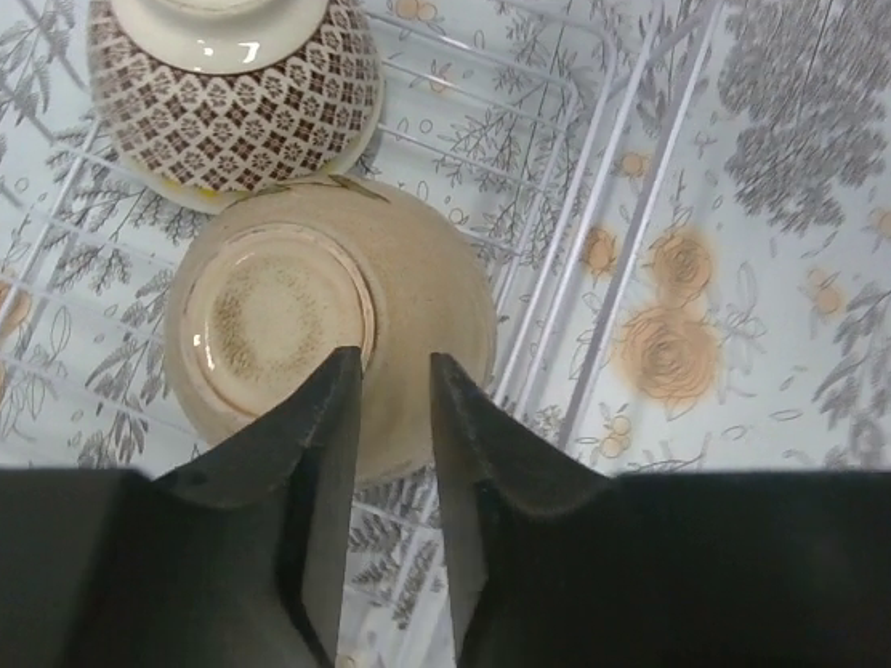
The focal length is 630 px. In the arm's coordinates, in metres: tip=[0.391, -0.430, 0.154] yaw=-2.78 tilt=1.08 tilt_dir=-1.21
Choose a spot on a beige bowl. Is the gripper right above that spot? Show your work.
Beige bowl: at (324, 263)
Spot straight below the gripper: (394, 373)
Gap right in the picture ~ -0.020 m
Gap up in the picture ~ 0.031 m
Picture right, in the arm's axes = (cos(yaw), sin(yaw)) = (cos(-2.78), sin(-2.78)) = (-0.935, -0.354)
Picture up, in the arm's axes = (-sin(yaw), cos(yaw)) = (0.354, -0.935)
Move = gap right * picture right + gap up * picture up = -0.020 * (-0.935, -0.354) + 0.031 * (0.354, -0.935) = (0.030, -0.022) m
Target = tip + move = (0.391, -0.430) + (0.030, -0.022) = (0.421, -0.452) m
Length of the move = sqrt(0.030**2 + (-0.022)**2) = 0.037 m
Lined up (within 0.02 m)? 0.037 >= 0.02, so no
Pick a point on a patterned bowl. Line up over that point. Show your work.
Patterned bowl: at (239, 82)
Spot straight below the gripper: (394, 373)
Gap right in the picture ~ -0.052 m
Gap up in the picture ~ 0.095 m
Picture right, in the arm's axes = (cos(yaw), sin(yaw)) = (cos(-2.78), sin(-2.78)) = (-0.935, -0.354)
Picture up, in the arm's axes = (-sin(yaw), cos(yaw)) = (0.354, -0.935)
Move = gap right * picture right + gap up * picture up = -0.052 * (-0.935, -0.354) + 0.095 * (0.354, -0.935) = (0.082, -0.070) m
Target = tip + move = (0.391, -0.430) + (0.082, -0.070) = (0.473, -0.500) m
Length of the move = sqrt(0.082**2 + (-0.070)**2) = 0.108 m
Already lined up (within 0.02 m)? 0.108 >= 0.02, so no
